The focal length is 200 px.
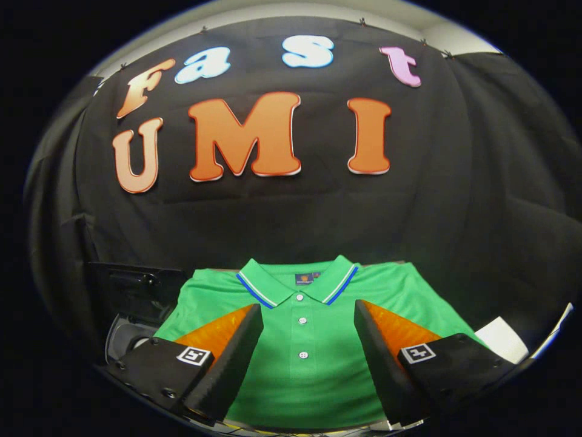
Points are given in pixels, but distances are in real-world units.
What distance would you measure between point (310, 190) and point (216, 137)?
0.386m

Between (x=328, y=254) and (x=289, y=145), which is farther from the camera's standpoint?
(x=328, y=254)

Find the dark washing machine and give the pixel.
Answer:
[125,297]

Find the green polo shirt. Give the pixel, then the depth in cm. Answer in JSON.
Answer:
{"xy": [310, 328], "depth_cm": 17.6}

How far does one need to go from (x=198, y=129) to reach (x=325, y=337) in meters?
0.720

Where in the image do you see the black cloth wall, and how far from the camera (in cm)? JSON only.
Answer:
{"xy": [462, 200], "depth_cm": 65.0}

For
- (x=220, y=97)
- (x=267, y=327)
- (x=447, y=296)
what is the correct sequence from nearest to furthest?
1. (x=267, y=327)
2. (x=220, y=97)
3. (x=447, y=296)

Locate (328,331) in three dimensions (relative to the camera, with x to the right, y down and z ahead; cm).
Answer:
(3.6, 13.5, 16.8)

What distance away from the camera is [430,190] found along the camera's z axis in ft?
2.103

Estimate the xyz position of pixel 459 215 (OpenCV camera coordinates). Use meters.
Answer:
(0.807, -0.020, 0.677)

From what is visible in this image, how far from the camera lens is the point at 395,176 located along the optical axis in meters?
0.628

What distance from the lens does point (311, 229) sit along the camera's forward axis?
0.710 metres

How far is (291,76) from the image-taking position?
0.487 meters

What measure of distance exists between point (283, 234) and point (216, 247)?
0.922ft

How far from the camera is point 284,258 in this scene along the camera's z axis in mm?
756

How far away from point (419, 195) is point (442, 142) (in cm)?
29.5

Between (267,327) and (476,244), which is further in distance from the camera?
(476,244)

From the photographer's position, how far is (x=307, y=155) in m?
0.604

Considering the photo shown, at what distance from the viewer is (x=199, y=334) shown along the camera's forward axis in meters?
0.089

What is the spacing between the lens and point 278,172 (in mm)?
624
